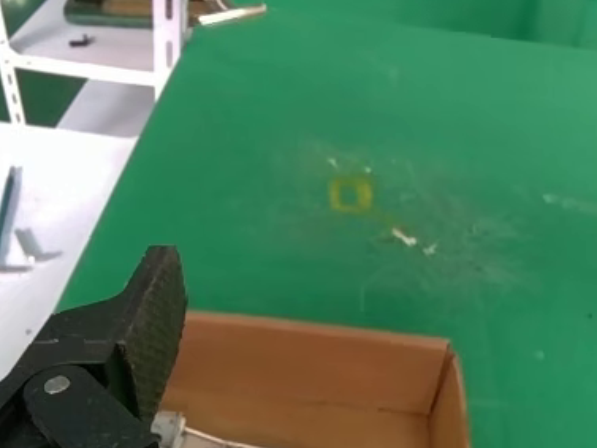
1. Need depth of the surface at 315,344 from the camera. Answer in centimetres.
34.3
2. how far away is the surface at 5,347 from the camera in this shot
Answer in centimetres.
52.6
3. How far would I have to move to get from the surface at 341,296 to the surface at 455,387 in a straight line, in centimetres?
11.9
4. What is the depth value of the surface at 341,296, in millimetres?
431
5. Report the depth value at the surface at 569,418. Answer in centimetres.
37.4
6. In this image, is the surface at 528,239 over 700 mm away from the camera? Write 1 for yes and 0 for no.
0
